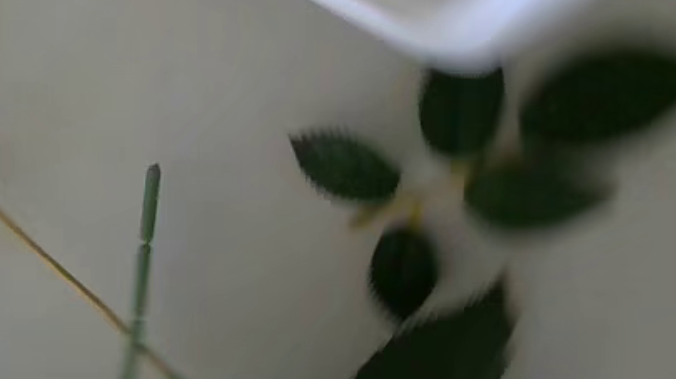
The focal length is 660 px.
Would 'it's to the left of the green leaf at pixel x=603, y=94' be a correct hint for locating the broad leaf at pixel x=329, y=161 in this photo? Yes.
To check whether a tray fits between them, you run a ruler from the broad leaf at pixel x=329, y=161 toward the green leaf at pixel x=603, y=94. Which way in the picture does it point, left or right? Right.
